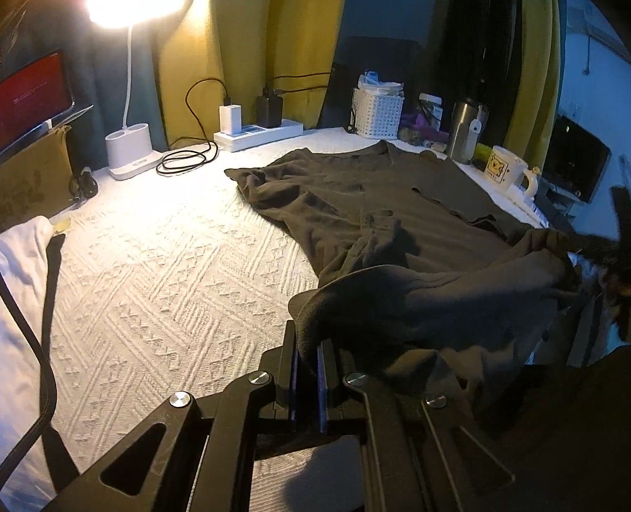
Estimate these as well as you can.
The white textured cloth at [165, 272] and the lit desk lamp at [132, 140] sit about thirteen inches from each other.
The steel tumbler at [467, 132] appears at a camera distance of eighteen inches.
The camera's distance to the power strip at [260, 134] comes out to eighteen inches.
